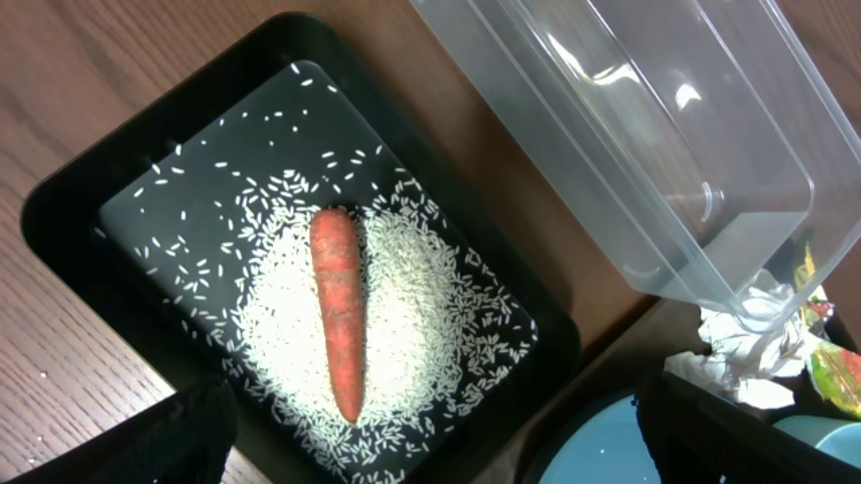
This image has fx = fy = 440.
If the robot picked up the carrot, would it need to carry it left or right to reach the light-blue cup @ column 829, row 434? right
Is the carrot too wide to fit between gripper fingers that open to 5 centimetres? no
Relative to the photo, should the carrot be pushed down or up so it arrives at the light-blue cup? down
